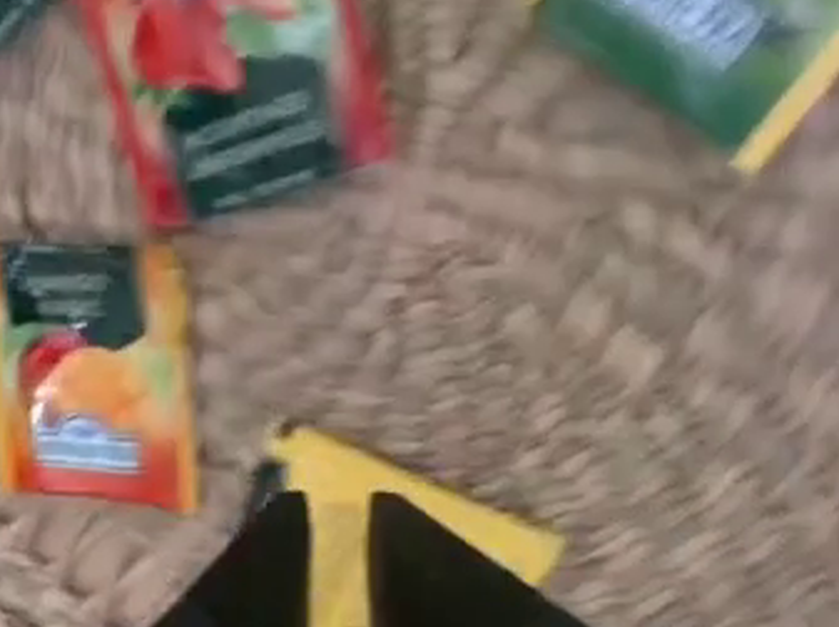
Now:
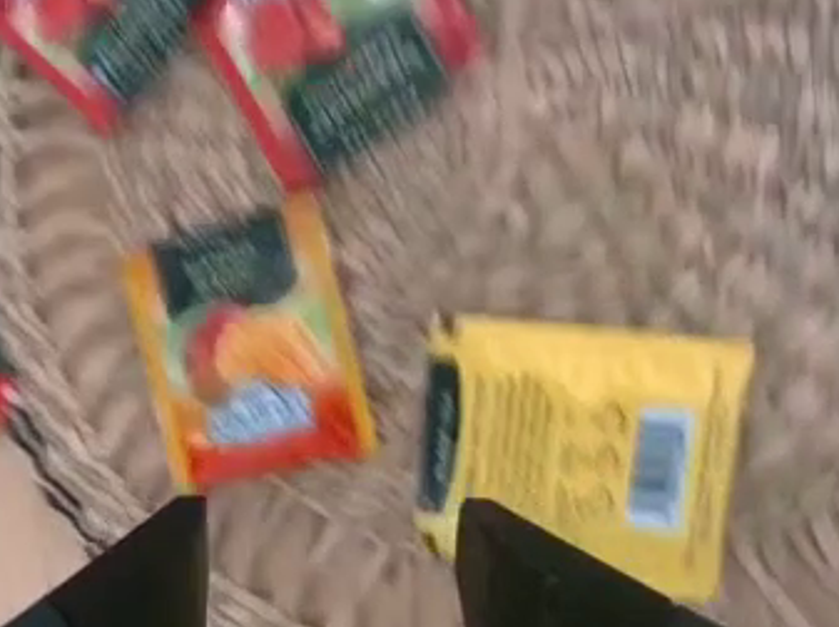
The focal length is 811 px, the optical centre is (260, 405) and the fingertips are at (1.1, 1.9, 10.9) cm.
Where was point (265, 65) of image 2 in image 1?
[149, 76]
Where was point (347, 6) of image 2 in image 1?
[252, 45]
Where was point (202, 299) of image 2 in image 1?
[42, 321]
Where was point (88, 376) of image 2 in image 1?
out of view
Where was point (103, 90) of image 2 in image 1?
out of view
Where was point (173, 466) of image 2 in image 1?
out of view
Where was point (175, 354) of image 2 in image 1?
[10, 361]
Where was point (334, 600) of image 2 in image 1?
[137, 619]
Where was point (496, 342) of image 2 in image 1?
[328, 460]
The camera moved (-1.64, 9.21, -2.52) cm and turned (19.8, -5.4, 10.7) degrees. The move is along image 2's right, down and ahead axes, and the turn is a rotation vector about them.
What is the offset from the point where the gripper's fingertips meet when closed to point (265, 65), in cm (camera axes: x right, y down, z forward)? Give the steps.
Same point in image 1: (149, 76)
Lens distortion: small
With the camera's turn undone = (149, 76) rotated by (-19.8, 5.4, -10.7) degrees = (202, 390)
Parallax in y = 390 - 65 = 325 px
Pixels from centre = 390 - 405 = -15 px
Depth = (focal length * move down - pixels from centre * move ahead) / parallax = (811 * 9.21 - (-15) * (-2.52)) / 325 = (7469.31 - 37.8) / 325 = 7431.51 / 325 = 22.9 cm
Right of the camera = (x - centre x) * depth / focal length = (265 - 260) * 22.9 / 811 = 0.1 cm
Down from the camera = (y - centre y) * depth / focal length = (65 - 405) * 22.9 / 811 = -9.6 cm
From the fingertips = (right, down, depth) - fingertips = (0.1, -9.6, 22.9) - (1.1, 1.9, 10.9) = (-1.0, -11.5, 12.0) cm
Between the fingers? no
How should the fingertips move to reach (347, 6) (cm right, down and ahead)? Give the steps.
Same point in image 1: (252, 45)
Lens distortion: small
With the camera's turn undone = (252, 45) rotated by (-19.8, 5.4, -10.7) degrees = (290, 345)
Parallax in y = 345 - 6 = 339 px
Pixels from centre = 345 - 405 = -60 px
Depth = (focal length * move down - pixels from centre * move ahead) / parallax = (811 * 9.21 - (-60) * (-2.52)) / 339 = (7469.31 - 151.2) / 339 = 7318.11 / 339 = 21.6 cm
Right of the camera = (x - centre x) * depth / focal length = (347 - 260) * 21.6 / 811 = 2.3 cm
Down from the camera = (y - centre y) * depth / focal length = (6 - 405) * 21.6 / 811 = -10.6 cm
From the fingertips = (right, down, depth) - fingertips = (2.3, -10.6, 21.6) - (1.1, 1.9, 10.9) = (1.2, -12.5, 10.7) cm
Between the fingers? no
